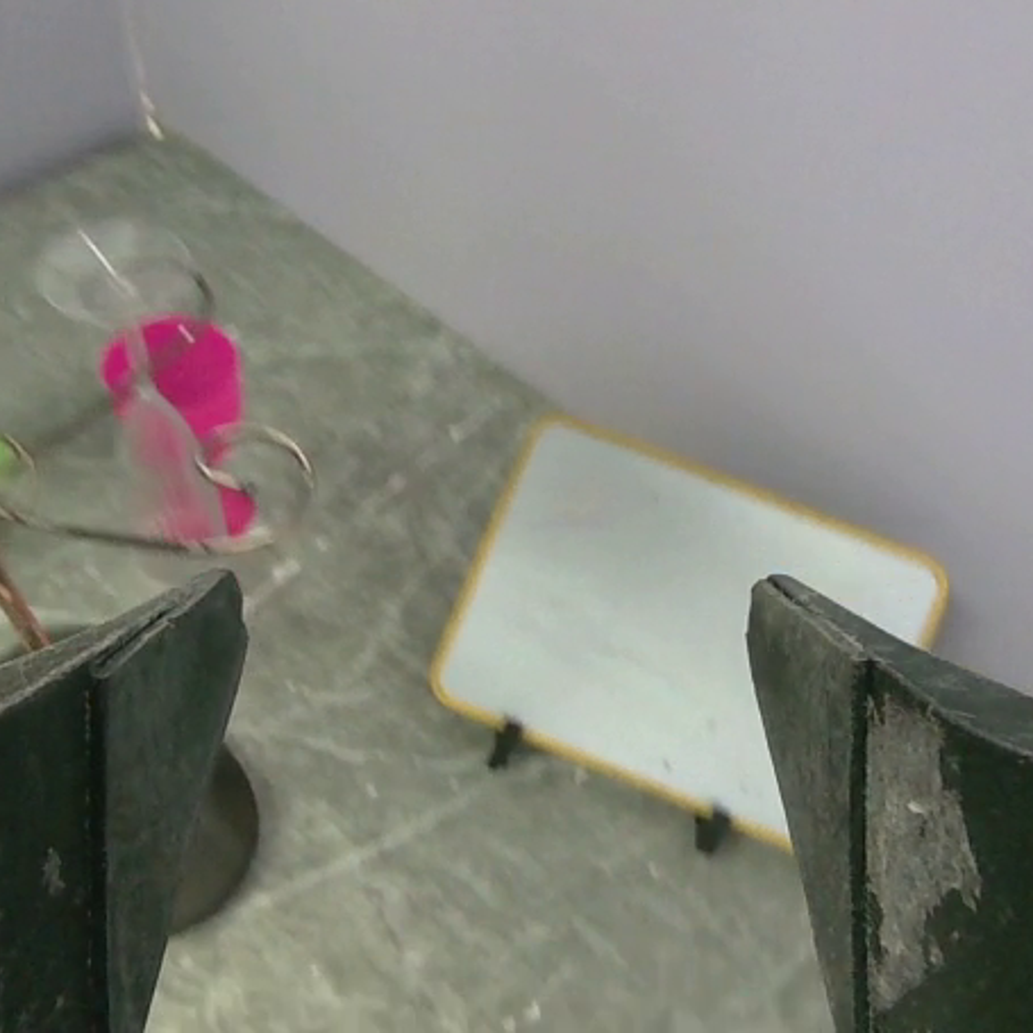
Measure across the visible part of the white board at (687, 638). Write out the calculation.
Real span ≈ 21.3 cm
Opposite edges: (629, 782), (749, 486)
Span in pixels = √((749 − 629)² + (782 − 486)²) = 319 px
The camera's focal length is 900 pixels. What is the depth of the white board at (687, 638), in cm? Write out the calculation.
Depth = focal length × real span / span in pixels = 900 × 21.3 / 319 = 60.1 cm
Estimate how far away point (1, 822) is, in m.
0.08
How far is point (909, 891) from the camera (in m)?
0.09
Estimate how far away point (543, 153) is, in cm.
65.1
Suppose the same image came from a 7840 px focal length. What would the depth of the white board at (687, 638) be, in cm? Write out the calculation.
Depth = focal length × real span / span in pixels = 7840 × 21.3 / 319 = 523.5 cm
